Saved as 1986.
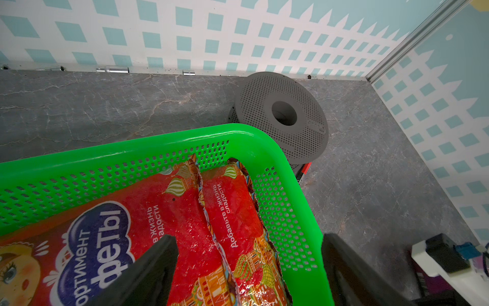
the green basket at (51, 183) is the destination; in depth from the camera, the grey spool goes closer
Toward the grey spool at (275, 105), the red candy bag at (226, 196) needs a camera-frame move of 9 centimeters right, 14 centimeters up and 10 centimeters forward.
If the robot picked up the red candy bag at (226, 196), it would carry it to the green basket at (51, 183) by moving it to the left in the frame.
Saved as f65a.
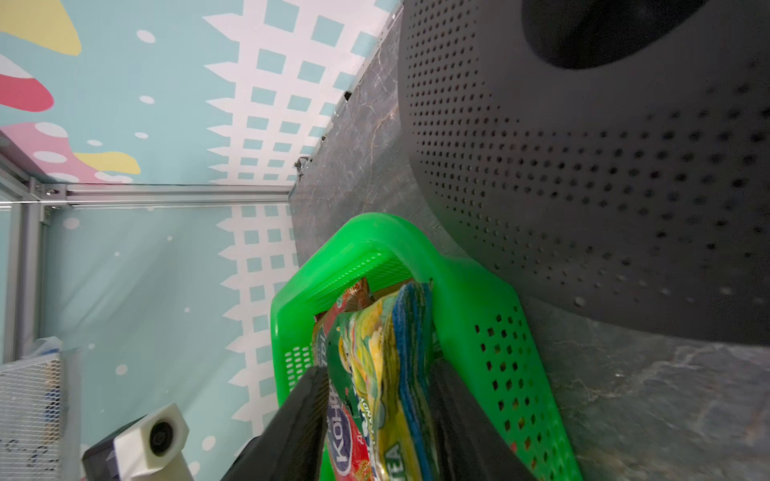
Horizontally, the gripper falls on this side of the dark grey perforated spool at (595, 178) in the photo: left
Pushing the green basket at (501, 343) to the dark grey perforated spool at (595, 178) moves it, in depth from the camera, closer
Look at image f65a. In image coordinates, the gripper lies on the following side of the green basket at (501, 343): left.
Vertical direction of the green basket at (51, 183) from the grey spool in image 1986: down
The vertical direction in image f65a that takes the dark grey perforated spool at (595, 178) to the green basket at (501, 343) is down.
